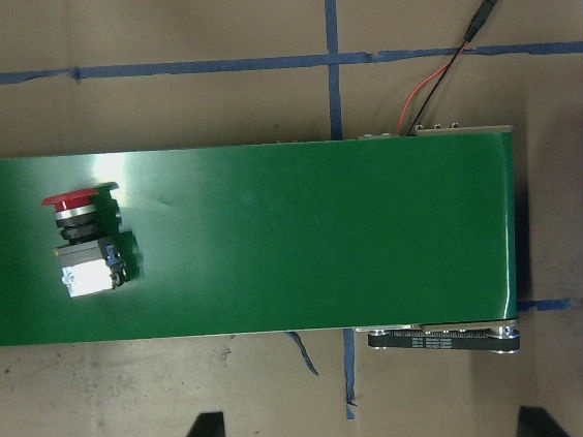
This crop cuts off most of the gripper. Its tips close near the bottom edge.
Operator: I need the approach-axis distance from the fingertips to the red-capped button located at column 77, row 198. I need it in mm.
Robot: 215 mm
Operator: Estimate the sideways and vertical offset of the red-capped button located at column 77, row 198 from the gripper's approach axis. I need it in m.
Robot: 0.208 m to the left / 0.072 m up
